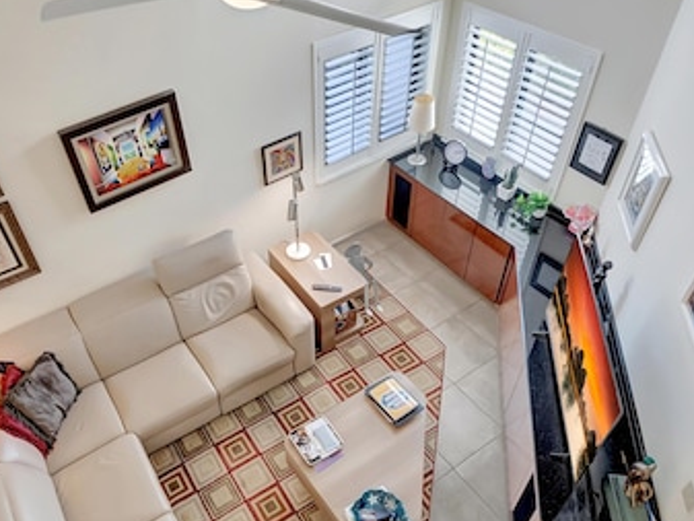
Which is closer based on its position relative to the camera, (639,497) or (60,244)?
(639,497)

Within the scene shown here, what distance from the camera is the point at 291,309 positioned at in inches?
170

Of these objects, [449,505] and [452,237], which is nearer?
[449,505]

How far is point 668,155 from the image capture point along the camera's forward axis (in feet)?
11.4

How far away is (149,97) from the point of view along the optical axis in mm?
3556

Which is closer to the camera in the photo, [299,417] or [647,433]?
[647,433]

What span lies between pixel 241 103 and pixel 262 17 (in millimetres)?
570

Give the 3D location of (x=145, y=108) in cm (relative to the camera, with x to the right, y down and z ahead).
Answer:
(-126, -94, 355)

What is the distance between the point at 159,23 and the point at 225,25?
1.46 feet

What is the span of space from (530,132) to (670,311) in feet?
6.70

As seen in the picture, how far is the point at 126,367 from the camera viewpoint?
13.4ft

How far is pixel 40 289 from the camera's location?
3764 millimetres

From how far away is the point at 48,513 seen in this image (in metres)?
3.09

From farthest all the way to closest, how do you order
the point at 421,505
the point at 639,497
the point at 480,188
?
1. the point at 480,188
2. the point at 421,505
3. the point at 639,497

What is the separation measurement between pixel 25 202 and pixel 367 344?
9.15ft

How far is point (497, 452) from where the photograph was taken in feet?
13.8

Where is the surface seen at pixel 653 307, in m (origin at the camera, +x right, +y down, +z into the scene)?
(1.66, 0.27, 3.45)

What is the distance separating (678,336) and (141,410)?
318 cm

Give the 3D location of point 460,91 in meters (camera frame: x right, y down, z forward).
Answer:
(0.93, -1.43, 5.20)

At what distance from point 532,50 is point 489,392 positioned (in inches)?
99.6

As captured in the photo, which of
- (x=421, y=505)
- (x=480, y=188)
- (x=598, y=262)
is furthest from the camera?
(x=480, y=188)

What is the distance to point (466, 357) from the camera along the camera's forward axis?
480 centimetres

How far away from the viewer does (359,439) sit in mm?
3727
